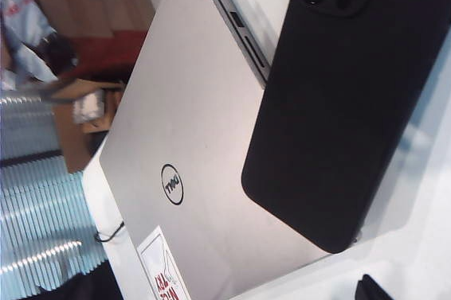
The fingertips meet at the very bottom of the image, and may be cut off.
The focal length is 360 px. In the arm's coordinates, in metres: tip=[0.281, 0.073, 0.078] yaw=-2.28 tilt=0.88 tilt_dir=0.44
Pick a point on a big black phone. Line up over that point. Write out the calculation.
Big black phone: at (369, 20)
Where the gripper would land: (436, 187)
Error right in the image ≈ -0.032 m
Error up in the image ≈ 0.078 m
Image right, in the arm's axes = (cos(yaw), sin(yaw)) = (cos(-2.28), sin(-2.28)) = (-0.651, -0.759)
Image up, in the arm's axes = (-sin(yaw), cos(yaw)) = (0.759, -0.651)
Move = error right × image right + error up × image up = -0.032 × (-0.651, -0.759) + 0.078 × (0.759, -0.651) = (0.080, -0.026) m
New position = tip + move = (0.281, 0.073) + (0.080, -0.026) = (0.361, 0.047) m
Distance to move = √(0.080² + (-0.026)²) = 0.084 m
Lined up before moving (within 0.02 m)? 0.084 ≥ 0.02, so no
